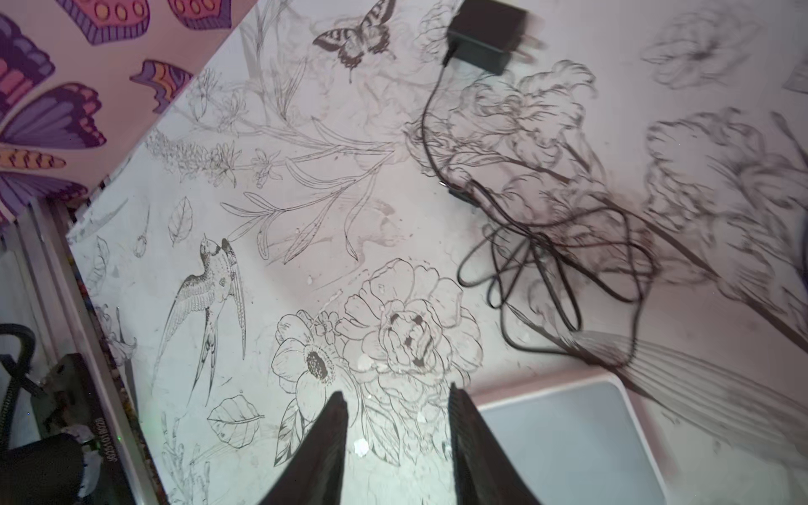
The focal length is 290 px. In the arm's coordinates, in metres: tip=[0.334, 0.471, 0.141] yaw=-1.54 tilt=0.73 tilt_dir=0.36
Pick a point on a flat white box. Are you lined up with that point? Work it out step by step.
Flat white box: at (568, 437)
Where the gripper would land if lowered straight down: (438, 355)
Error right in the picture ≈ 0.076 m
Error up in the picture ≈ -0.037 m
Picture right, in the arm's axes = (cos(yaw), sin(yaw)) = (cos(-1.54), sin(-1.54)) = (0.031, -1.000)
Picture up, in the arm's axes = (-sin(yaw), cos(yaw)) = (1.000, 0.031)
Move = error right * picture right + error up * picture up = 0.076 * (0.031, -1.000) + (-0.037) * (1.000, 0.031) = (-0.035, -0.077) m
Goal = tip + move = (0.334, 0.471) + (-0.035, -0.077) = (0.299, 0.394) m
Length of the move = sqrt((-0.035)^2 + (-0.077)^2) = 0.085 m
Lined up (within 0.02 m)? 0.085 >= 0.02, so no
